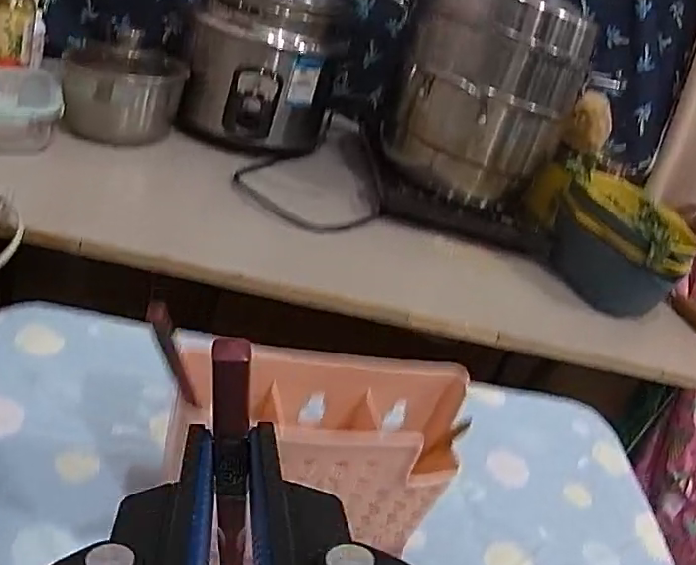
The surface at 438,306 lies at roughly 0.709 m from the camera.
Of the two, the surface at 539,470 and the surface at 402,417, the one nearest the camera is the surface at 402,417.
Judging by eye, the surface at 569,484 is 0.561 m from the camera.
